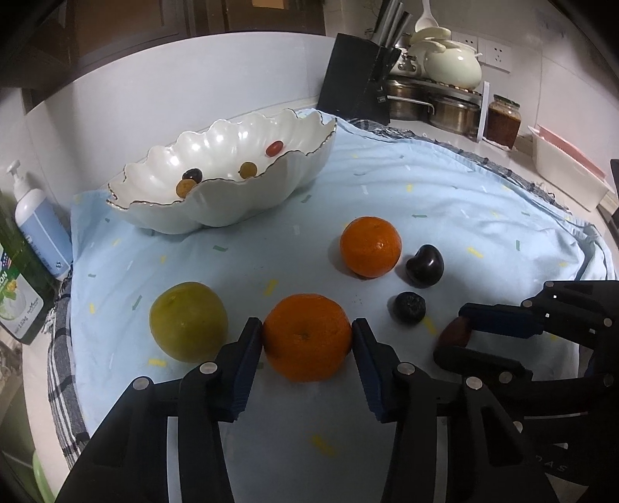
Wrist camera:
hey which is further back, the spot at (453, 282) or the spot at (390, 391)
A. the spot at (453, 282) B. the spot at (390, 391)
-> A
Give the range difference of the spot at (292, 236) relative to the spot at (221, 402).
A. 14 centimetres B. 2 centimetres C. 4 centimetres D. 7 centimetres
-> A
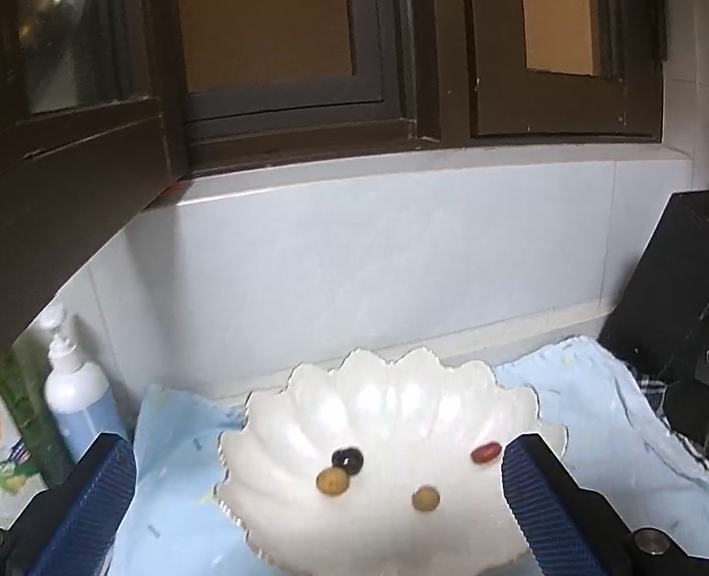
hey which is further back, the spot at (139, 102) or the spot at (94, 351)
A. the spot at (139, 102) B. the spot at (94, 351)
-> B
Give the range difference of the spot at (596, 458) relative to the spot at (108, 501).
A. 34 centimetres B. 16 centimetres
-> A
